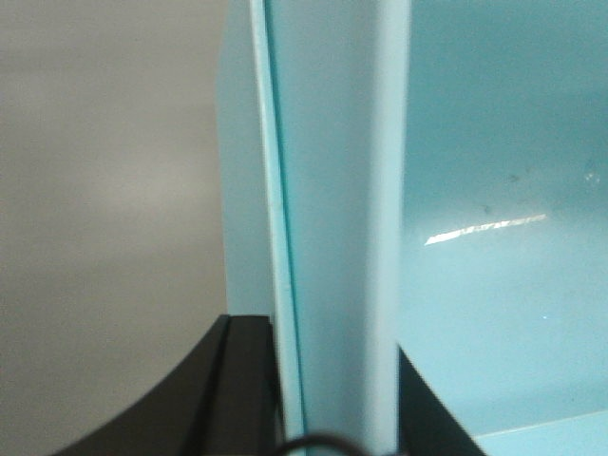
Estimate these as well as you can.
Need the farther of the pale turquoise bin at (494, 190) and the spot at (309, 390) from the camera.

The pale turquoise bin at (494, 190)

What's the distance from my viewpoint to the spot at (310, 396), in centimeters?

9 cm

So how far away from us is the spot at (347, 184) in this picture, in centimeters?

8 cm

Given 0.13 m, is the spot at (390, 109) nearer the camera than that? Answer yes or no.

Yes

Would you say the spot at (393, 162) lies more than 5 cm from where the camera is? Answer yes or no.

Yes

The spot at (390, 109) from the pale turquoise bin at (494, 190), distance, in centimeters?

16 cm

